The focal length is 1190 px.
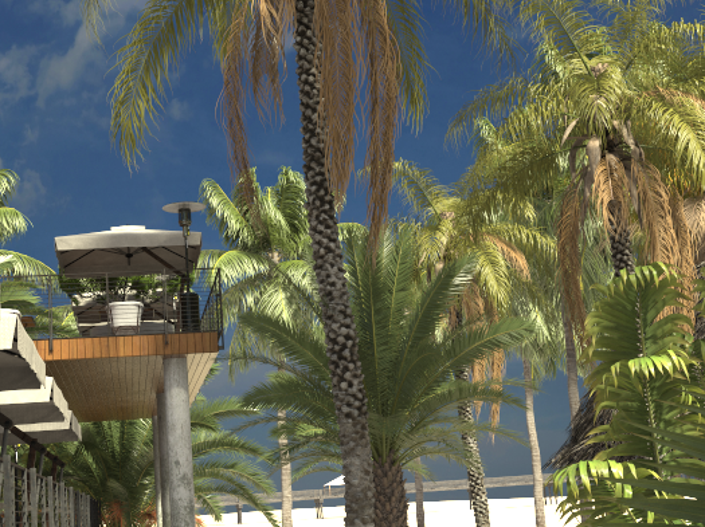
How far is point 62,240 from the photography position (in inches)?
754

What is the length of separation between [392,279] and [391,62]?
3.24m

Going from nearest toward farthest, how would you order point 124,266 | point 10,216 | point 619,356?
1. point 619,356
2. point 124,266
3. point 10,216

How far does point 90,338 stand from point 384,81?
6.08 meters

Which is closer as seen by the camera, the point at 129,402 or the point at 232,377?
the point at 129,402

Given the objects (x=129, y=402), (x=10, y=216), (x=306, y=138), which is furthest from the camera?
(x=10, y=216)

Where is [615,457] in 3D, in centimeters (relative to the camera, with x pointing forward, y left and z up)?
(1797, -392, -291)

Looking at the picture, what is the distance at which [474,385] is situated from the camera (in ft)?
55.7

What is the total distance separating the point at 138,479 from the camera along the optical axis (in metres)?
30.7

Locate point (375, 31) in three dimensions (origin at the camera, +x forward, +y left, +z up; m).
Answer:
(15.27, -0.28, 2.96)

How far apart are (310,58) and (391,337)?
4.17m

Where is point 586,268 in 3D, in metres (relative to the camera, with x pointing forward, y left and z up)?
(35.34, -6.84, -0.16)

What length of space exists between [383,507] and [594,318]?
8120 millimetres

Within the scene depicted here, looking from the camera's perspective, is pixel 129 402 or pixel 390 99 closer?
pixel 390 99

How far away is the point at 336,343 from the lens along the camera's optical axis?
15105 mm

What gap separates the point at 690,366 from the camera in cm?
967

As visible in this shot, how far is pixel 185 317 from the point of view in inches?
727

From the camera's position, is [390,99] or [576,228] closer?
[390,99]

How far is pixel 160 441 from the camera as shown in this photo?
23276 mm

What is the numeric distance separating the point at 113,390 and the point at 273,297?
23.7 m

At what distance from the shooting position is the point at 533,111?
1685 cm

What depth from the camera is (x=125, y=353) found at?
17.7 metres

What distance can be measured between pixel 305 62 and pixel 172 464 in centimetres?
652
